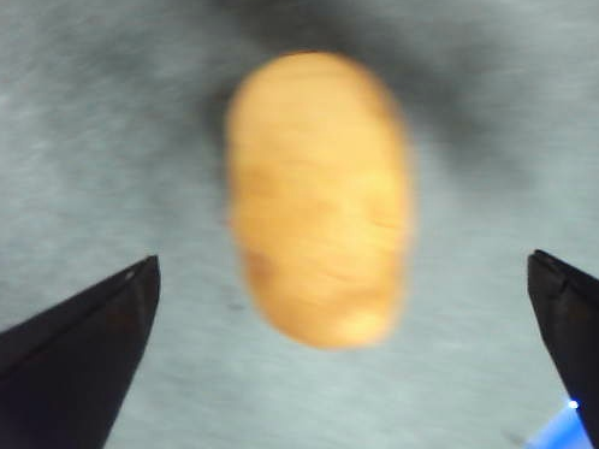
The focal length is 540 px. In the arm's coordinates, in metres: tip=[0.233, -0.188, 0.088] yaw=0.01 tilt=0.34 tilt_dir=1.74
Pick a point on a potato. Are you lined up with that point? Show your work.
Potato: pixel (319, 198)
Spot straight below the gripper: (350, 253)
Error right in the image ≈ -0.009 m
Error up in the image ≈ 0.016 m
Image right, in the arm's axes = (cos(yaw), sin(yaw)) = (cos(0.01), sin(0.01)) = (1.000, 0.010)
Image up, in the arm's axes = (-sin(yaw), cos(yaw)) = (-0.010, 1.000)
Move = error right × image right + error up × image up = -0.009 × (1.000, 0.010) + 0.016 × (-0.010, 1.000) = (-0.009, 0.016) m
Goal = tip + move = (0.233, -0.188) + (-0.009, 0.016) = (0.224, -0.172) m
Distance to move = √((-0.009)² + 0.016²) = 0.018 m
Lined up (within 0.02 m)? 0.018 < 0.02, so yes
